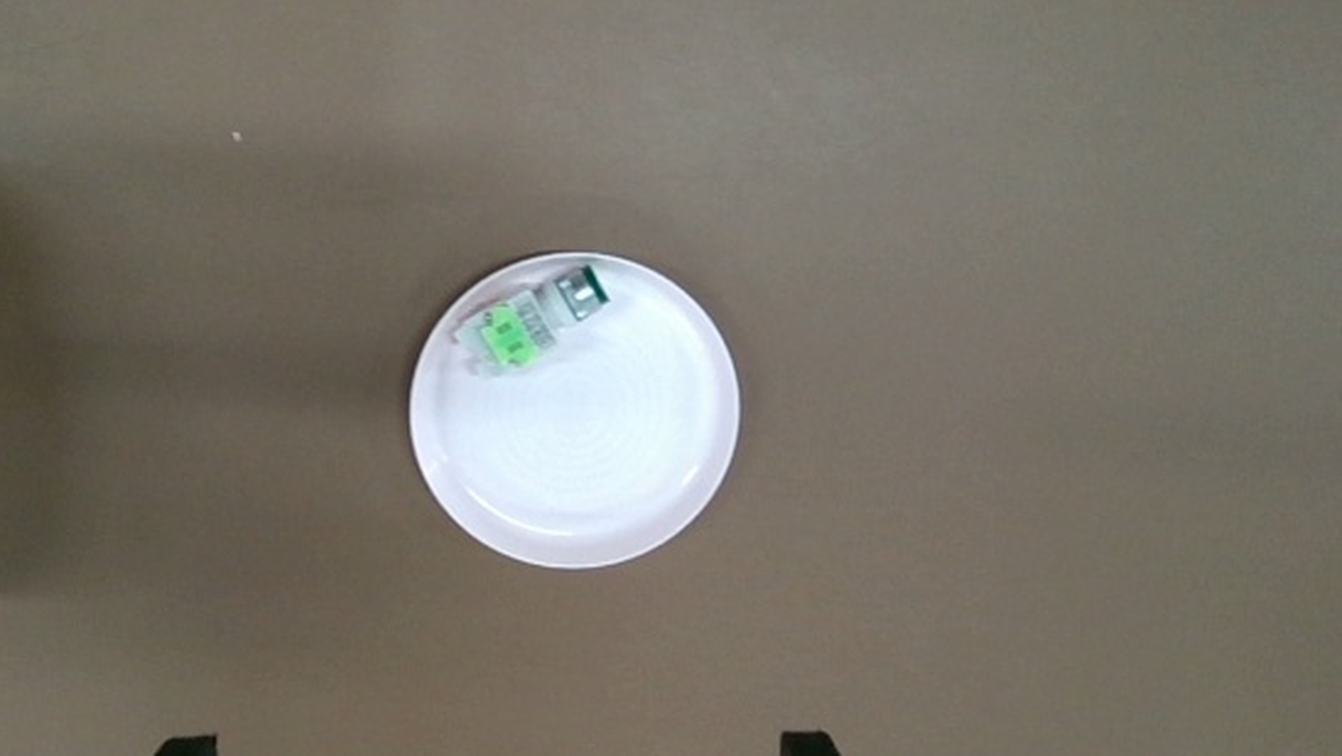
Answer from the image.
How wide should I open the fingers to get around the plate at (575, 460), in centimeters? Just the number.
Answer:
18.7
